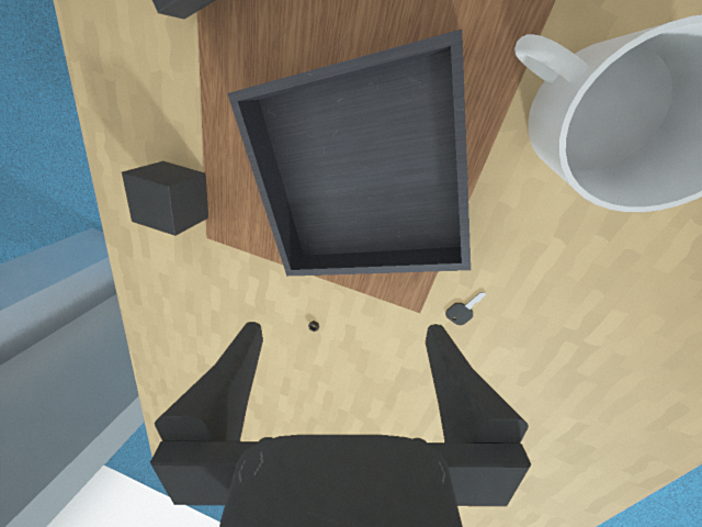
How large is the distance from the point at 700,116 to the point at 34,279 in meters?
2.053

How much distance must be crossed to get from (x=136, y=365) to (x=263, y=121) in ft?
1.823

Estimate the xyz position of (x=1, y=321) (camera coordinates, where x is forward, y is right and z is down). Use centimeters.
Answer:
(128.4, -140.3, 23.1)

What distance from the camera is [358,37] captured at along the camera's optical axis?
0.259m

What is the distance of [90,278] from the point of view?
1.601 metres

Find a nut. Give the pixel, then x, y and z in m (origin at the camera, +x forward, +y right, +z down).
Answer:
(312, 327), at (0.427, -0.052, 0.086)

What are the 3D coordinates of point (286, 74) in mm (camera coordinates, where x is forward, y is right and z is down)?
(287, -58, -170)

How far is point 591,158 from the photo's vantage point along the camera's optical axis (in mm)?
250

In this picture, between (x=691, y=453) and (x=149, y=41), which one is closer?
(x=149, y=41)

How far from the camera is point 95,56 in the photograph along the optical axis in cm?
33.3

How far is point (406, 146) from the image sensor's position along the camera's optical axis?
0.285 metres

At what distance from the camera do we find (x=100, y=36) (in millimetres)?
321

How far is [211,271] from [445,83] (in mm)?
356

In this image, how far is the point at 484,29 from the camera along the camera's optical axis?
0.234 metres

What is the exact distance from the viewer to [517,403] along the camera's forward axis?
394mm

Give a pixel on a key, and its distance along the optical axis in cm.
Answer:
(463, 310), 34.9 cm

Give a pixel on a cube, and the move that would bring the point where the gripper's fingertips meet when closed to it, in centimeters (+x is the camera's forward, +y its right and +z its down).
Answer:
(166, 197), offset (19.1, -18.3, -9.5)

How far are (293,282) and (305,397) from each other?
0.219 meters

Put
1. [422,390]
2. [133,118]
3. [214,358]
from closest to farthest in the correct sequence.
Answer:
[133,118], [422,390], [214,358]

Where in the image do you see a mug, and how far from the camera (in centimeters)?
(622, 115), 23.2 centimeters

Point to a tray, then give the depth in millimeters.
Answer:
(364, 161), 301 millimeters

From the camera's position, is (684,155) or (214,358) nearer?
(684,155)
